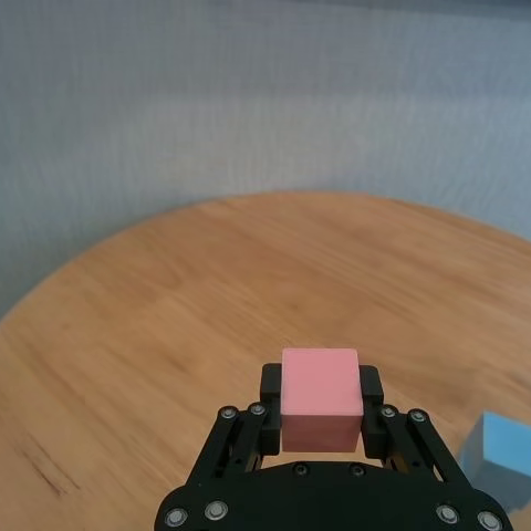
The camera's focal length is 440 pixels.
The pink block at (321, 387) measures 0.029 m across.
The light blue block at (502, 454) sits 0.212 m from the camera.
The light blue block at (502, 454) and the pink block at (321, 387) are 0.115 m apart.
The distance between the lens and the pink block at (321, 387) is 0.163 m.
